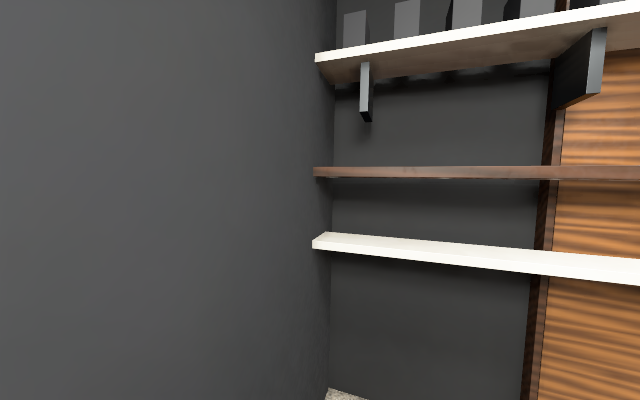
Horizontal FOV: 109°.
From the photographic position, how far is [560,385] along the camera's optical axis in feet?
3.579

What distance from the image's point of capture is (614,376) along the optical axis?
1.026 metres

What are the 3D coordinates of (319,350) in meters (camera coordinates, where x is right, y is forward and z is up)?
(-0.003, 1.314, -0.856)

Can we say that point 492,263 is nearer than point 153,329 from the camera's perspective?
No

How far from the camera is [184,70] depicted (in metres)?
0.429

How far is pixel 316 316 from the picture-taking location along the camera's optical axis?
1.237 m

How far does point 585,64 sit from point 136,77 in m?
1.347

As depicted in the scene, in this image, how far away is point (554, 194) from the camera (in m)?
1.037

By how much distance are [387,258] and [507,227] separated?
619 millimetres

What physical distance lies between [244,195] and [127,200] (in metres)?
0.280

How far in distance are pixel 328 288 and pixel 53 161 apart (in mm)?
1365

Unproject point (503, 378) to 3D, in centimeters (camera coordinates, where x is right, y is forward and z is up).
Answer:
(96.9, 122.0, -94.2)

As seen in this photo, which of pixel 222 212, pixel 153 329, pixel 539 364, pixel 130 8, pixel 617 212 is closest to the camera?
pixel 130 8

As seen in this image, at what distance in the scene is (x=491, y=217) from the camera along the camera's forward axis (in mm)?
1188

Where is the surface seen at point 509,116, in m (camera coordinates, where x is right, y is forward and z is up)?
(0.930, 1.135, 0.410)

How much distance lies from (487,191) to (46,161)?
1.491m

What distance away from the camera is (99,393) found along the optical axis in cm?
32.3

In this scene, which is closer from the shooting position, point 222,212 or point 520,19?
point 222,212

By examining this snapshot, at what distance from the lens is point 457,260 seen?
929mm

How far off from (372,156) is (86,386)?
4.322ft

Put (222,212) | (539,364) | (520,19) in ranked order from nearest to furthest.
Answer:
(222,212)
(520,19)
(539,364)

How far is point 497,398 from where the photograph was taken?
1.236m

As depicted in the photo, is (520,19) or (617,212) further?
(617,212)
